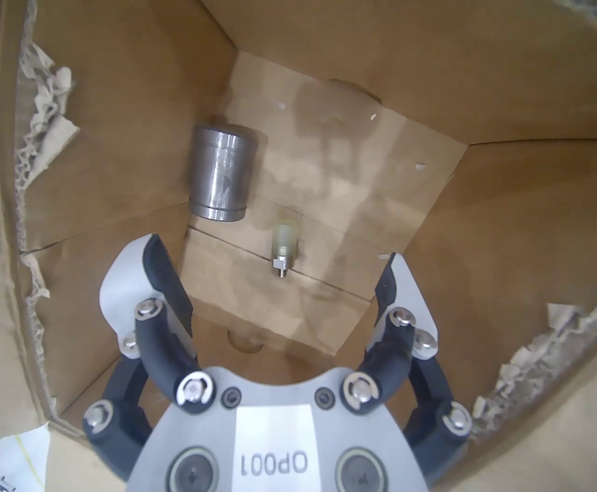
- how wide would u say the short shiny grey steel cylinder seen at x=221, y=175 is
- about 5.2 centimetres
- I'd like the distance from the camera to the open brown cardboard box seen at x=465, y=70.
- about 10.0 centimetres
